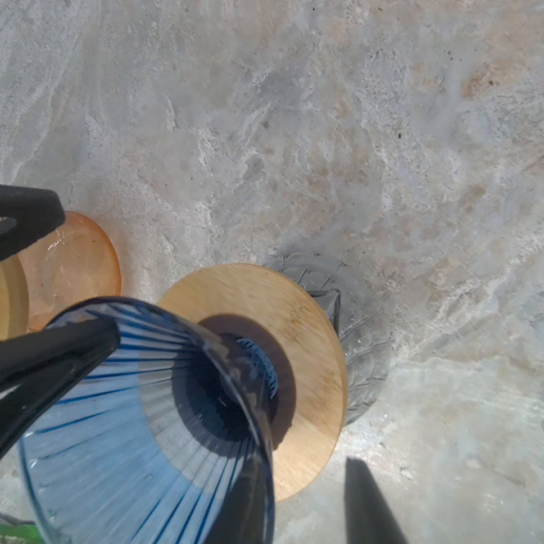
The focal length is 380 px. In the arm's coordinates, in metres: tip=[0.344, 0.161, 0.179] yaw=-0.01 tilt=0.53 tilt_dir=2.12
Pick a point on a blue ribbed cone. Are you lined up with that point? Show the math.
Blue ribbed cone: at (136, 453)
Going straight down, the gripper lands at: (344, 395)
Error right in the picture ≈ -0.081 m
Error up in the picture ≈ -0.022 m
Picture right, in the arm's axes = (cos(yaw), sin(yaw)) = (cos(-0.01), sin(-0.01)) = (1.000, -0.010)
Picture up, in the arm's axes = (-sin(yaw), cos(yaw)) = (0.010, 1.000)
Move = error right * picture right + error up * picture up = -0.081 * (1.000, -0.010) + (-0.022) * (0.010, 1.000) = (-0.081, -0.021) m
Target = tip + move = (0.344, 0.161) + (-0.081, -0.021) = (0.263, 0.140) m
Distance to move = sqrt((-0.081)^2 + (-0.021)^2) = 0.084 m
Lined up (within 0.02 m)? 0.084 >= 0.02, so no
